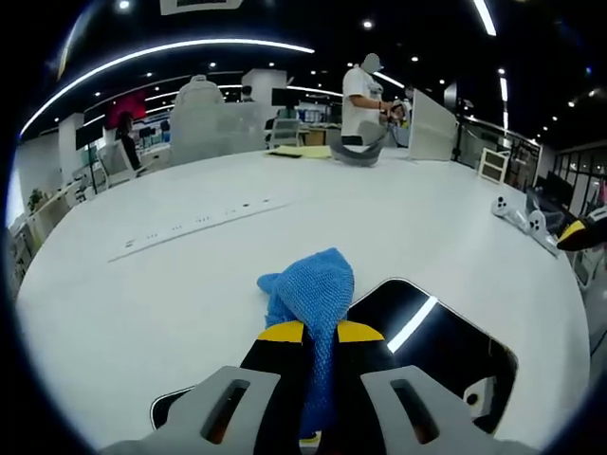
Tell me how far into the scene the spot at (311, 347) sits, measured from the camera. Report lengths in m.
Around 0.087 m
How far is the spot at (377, 285) from me, looking through this camera (m)?
Around 0.162 m
Find the depth of the spot at (144, 189). Report lengths in m.
Around 0.410 m
Of the two, the spot at (307, 111) and the spot at (469, 183), which is closest to the camera?
The spot at (469, 183)
What distance is the spot at (188, 191) from the camera at (m)?
Around 0.372 m
How far is the spot at (299, 127) from where the picture was taken (m)?
Around 2.946 m
